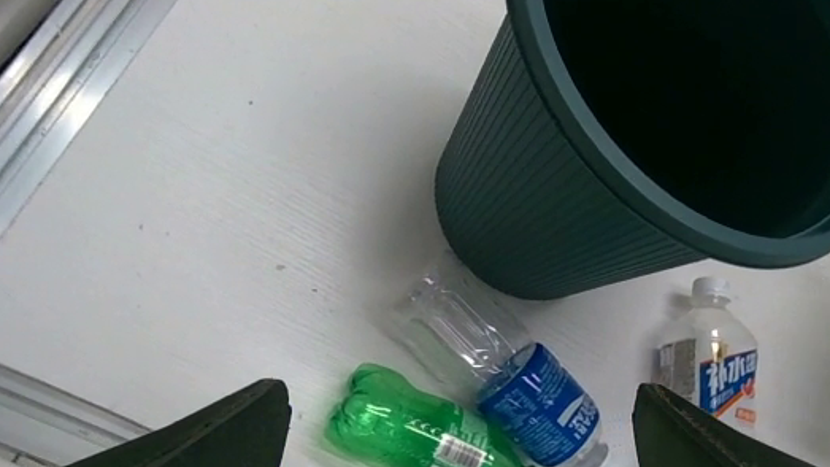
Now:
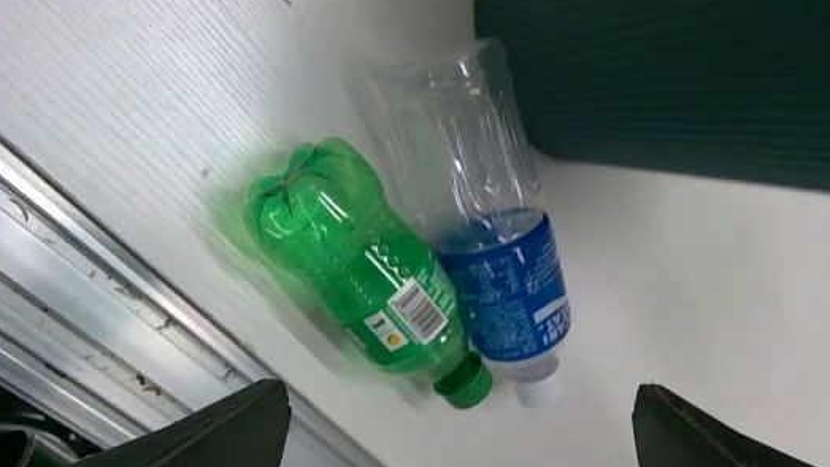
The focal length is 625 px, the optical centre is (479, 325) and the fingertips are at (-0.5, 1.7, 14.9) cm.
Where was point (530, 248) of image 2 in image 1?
[534, 373]
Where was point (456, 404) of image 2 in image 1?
out of view
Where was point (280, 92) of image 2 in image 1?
[329, 346]
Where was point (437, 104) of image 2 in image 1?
[424, 308]
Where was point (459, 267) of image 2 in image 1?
[489, 409]
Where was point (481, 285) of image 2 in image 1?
[508, 415]
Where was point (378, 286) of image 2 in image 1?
[425, 447]
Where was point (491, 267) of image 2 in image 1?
[512, 399]
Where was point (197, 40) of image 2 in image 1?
[269, 339]
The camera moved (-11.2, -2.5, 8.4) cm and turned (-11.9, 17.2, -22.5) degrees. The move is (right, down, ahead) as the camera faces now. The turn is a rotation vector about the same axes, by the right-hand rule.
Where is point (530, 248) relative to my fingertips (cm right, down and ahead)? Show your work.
Same point in image 1: (534, 373)
Lens distortion: small
Corrected for the turn = (534, 373) rotated by (11.9, -17.2, 22.5) degrees = (351, 225)
Shift in x = 351 - 530 = -179 px
Pixels from centre = 351 - 479 = -128 px
Depth = (focal length × move right - pixels from centre × move ahead) / shift = (625 × (-11.2) - (-128) × 8.4) / (-179) = (-7000 - (-1075.2)) / (-179) = -5924.8 / (-179) = 33.1 cm
Right of the camera = (x - centre x) × depth / focal length = (530 - 479) × 33.1 / 625 = 2.7 cm
Down from the camera = (y - centre y) × depth / focal length = (248 - 325) × 33.1 / 625 = -4.1 cm
Offset = (right, down, depth) - fingertips = (2.7, -4.1, 33.1) - (-0.5, 1.7, 14.9) = (3.2, -5.8, 18.2) cm
Between the fingers? no
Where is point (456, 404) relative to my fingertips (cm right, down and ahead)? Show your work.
Same point in image 1: out of view, so can't triangulate
Depth ≈ 34.8 cm
Right of the camera = (x - centre x) × depth / focal length = (456 - 479) × 34.8 / 625 = -1.3 cm
Down from the camera = (y - centre y) × depth / focal length = (404 - 325) × 34.8 / 625 = 4.4 cm
Offset = (right, down, depth) - fingertips = (-1.3, 4.4, 34.8) - (-0.5, 1.7, 14.9) = (-0.8, 2.7, 19.9) cm
Between the fingers? no
